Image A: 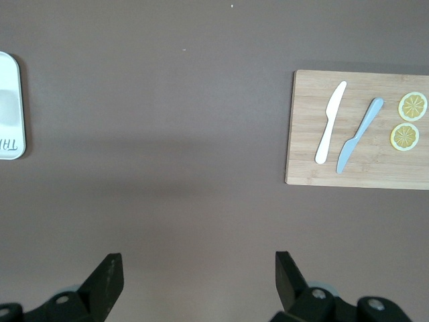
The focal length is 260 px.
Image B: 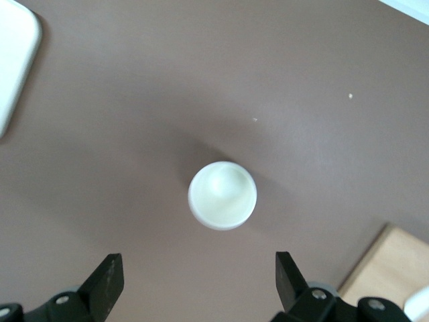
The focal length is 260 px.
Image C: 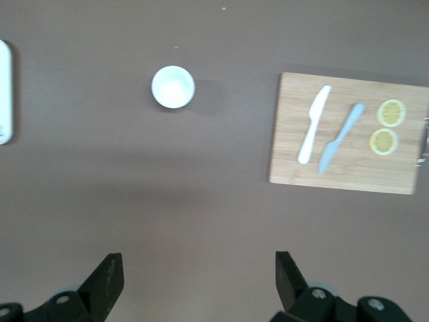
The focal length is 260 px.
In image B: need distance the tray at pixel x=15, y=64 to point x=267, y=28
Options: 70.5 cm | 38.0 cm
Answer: 38.0 cm
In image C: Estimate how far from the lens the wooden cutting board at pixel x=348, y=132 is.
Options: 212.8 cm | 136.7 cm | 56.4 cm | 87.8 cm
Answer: 56.4 cm
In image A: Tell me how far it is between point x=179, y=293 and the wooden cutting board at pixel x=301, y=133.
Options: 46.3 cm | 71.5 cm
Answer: 46.3 cm
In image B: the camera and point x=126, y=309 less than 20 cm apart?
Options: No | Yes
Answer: No
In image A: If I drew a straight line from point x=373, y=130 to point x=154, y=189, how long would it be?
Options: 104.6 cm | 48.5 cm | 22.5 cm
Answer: 48.5 cm
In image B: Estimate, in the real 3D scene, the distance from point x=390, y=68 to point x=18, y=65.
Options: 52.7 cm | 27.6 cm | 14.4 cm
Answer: 52.7 cm
